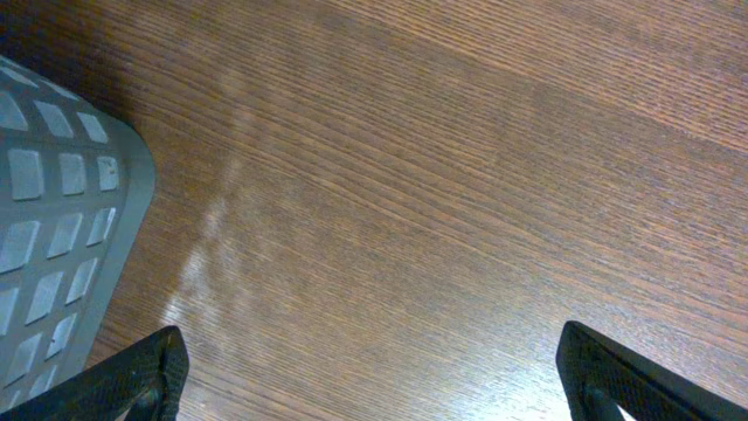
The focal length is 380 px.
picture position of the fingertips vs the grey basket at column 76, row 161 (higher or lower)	lower
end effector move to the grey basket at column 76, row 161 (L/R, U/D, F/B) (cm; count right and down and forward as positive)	-14, -2, 10
